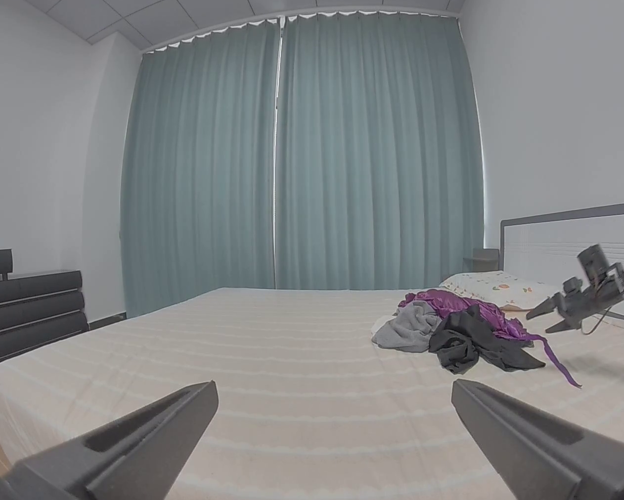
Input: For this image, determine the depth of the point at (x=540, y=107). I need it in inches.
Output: 39.2in
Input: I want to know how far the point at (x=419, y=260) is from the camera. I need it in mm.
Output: 1889mm
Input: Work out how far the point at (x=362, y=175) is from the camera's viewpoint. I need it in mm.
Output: 1927mm
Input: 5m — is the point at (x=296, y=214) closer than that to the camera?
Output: yes
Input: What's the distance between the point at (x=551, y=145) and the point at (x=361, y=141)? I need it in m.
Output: 1.325m
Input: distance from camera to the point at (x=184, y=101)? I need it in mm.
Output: 2142mm
